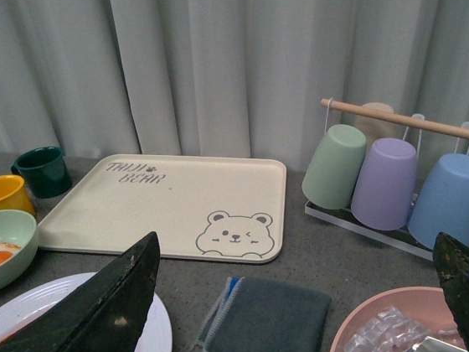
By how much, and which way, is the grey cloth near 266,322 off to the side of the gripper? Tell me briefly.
0.4 centimeters left or so.

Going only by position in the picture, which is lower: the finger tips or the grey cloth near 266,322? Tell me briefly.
The grey cloth near 266,322 is lower in the picture.

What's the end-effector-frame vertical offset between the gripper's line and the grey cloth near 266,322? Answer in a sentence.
The grey cloth near 266,322 is 26.3 centimeters down.

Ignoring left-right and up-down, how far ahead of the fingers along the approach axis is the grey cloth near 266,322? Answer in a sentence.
That'd be 15.5 centimeters.

